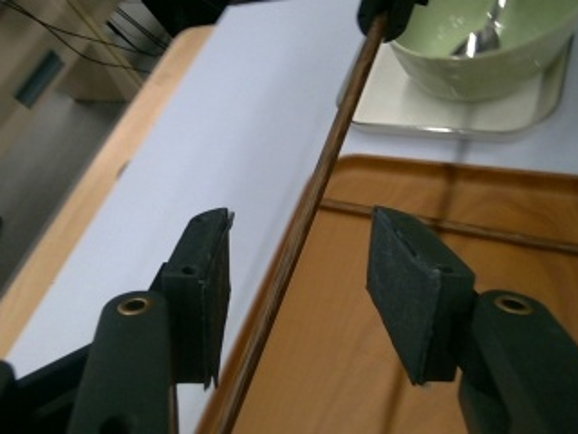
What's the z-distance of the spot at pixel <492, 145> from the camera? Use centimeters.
27.3 cm
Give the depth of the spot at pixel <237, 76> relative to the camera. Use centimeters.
42.1 cm
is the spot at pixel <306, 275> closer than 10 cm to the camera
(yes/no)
No
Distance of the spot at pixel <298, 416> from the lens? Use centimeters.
22.9 cm
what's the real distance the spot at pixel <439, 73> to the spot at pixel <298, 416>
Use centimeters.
22.9 cm
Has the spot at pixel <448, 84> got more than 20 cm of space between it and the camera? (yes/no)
Yes
